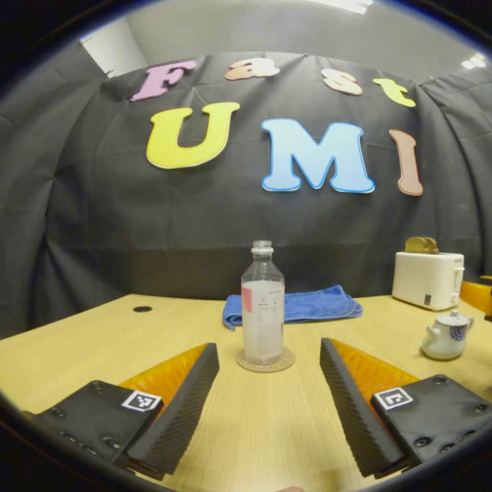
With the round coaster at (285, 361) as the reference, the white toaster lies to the right in the picture.
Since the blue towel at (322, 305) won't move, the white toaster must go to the left in the image to meet it.
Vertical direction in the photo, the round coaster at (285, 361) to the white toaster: up.
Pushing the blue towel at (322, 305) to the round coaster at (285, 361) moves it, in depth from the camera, closer
